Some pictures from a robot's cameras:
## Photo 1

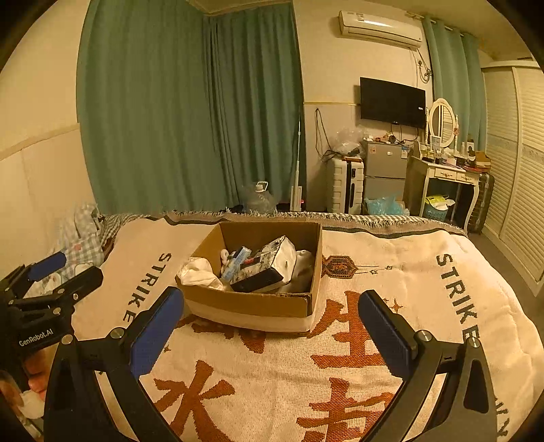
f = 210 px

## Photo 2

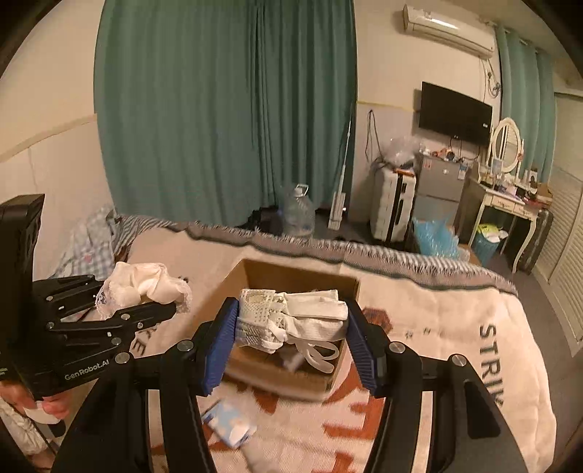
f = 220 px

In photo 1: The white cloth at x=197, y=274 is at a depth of 29.4 cm.
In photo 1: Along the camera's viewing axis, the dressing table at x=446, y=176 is 134.2 cm out.
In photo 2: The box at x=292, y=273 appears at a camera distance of 38.7 cm.
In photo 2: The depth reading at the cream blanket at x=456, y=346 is 31.0 cm.
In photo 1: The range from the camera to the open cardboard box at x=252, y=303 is 27.0 cm.
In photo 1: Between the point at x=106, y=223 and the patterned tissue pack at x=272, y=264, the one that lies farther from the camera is the point at x=106, y=223.
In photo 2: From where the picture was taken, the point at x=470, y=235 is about 143.7 cm away.
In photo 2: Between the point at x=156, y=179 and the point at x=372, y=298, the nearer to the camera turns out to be the point at x=372, y=298.
